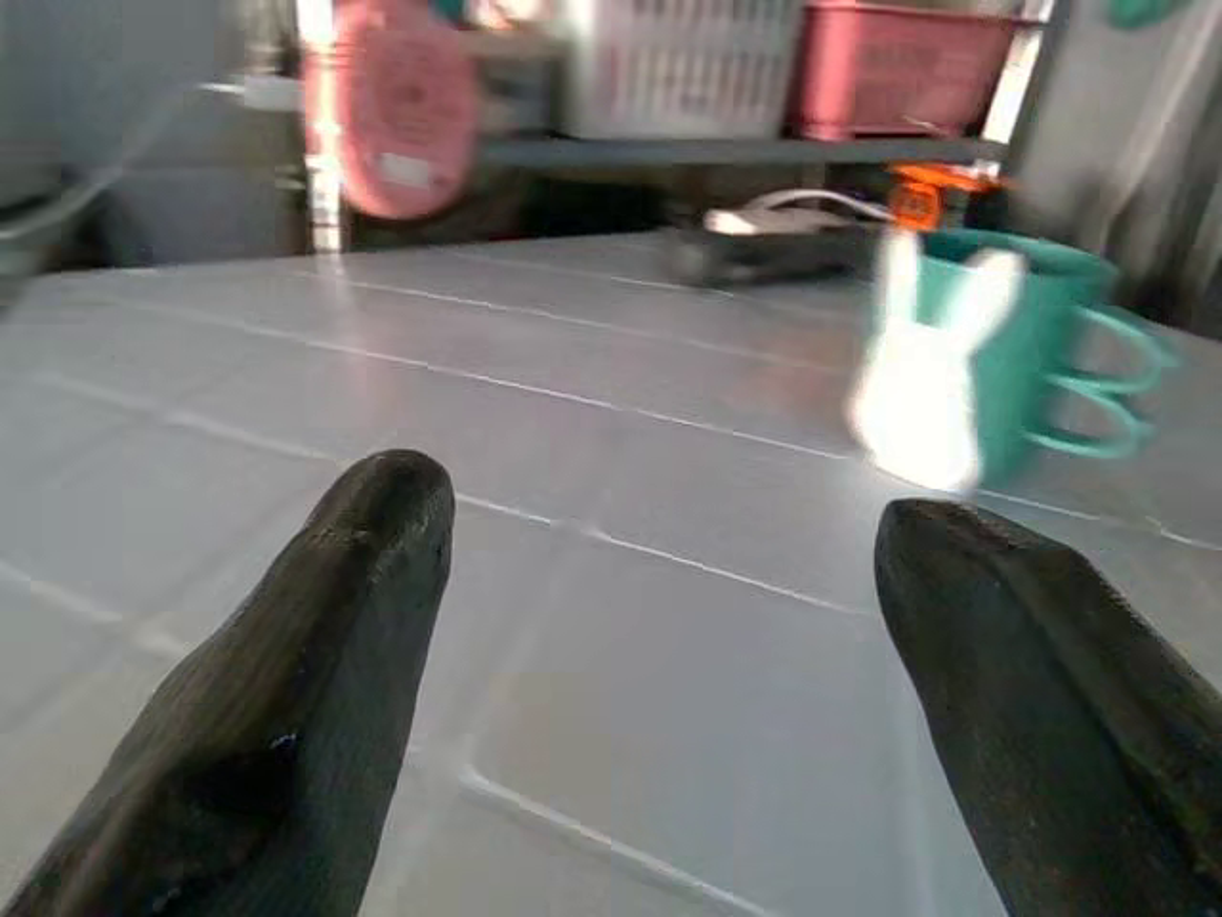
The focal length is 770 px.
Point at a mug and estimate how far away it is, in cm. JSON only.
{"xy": [982, 314], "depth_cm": 27.3}
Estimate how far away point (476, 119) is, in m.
0.612
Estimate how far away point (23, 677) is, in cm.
20.5
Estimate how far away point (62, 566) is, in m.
0.248
